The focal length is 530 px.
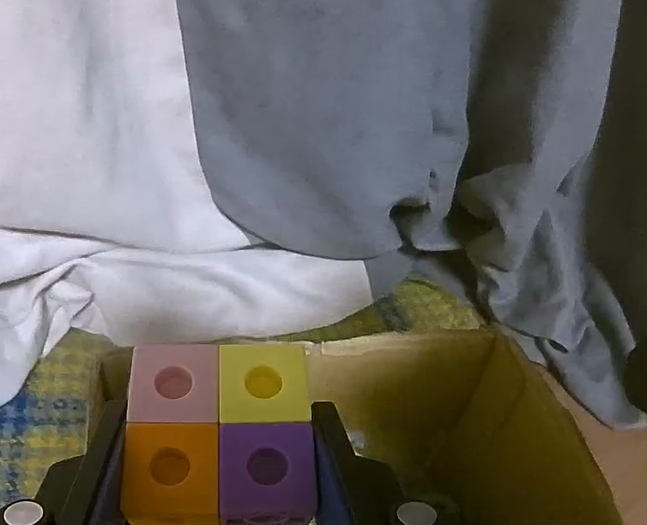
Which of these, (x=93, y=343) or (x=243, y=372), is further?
(x=93, y=343)

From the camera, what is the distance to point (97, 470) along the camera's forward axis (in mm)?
83

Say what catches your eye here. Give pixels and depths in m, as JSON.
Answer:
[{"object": "cardboard box", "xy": [507, 430], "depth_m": 0.295}]

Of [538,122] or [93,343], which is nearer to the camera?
[538,122]

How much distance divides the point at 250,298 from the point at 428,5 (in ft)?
0.96

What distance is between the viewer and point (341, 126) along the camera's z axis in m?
0.38

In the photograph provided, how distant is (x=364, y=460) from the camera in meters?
0.10

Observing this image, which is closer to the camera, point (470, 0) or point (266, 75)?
point (266, 75)

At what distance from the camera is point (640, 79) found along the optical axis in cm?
42.1

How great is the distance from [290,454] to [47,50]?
11.11 inches

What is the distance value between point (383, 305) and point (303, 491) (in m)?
0.46

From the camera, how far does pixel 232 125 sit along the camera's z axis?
1.352ft

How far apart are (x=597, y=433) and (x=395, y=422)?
265 mm

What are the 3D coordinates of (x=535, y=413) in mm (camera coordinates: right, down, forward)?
(121, 81, 272)

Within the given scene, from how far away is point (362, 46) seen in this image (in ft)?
1.11

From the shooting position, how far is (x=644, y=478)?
40.6 cm

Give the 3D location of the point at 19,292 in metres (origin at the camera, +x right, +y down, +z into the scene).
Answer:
(-0.257, 0.025, 0.396)

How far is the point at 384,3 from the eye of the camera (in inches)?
12.48
